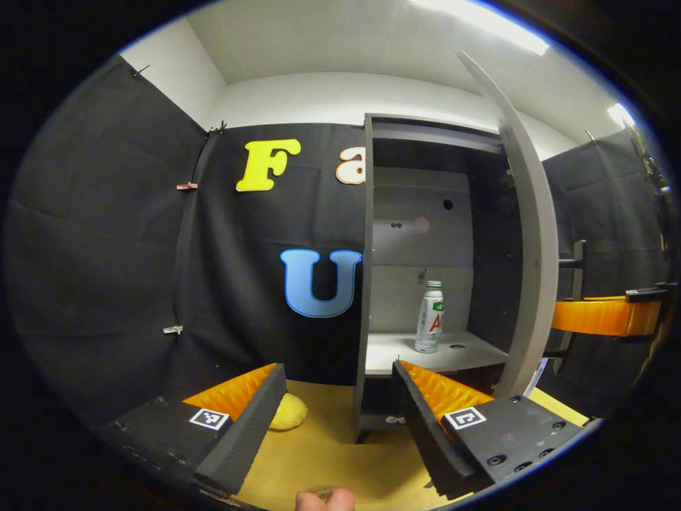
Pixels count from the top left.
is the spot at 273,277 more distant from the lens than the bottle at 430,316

Yes

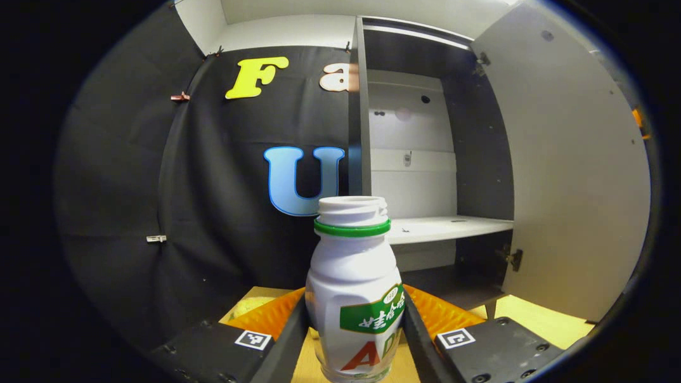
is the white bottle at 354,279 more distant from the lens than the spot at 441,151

No

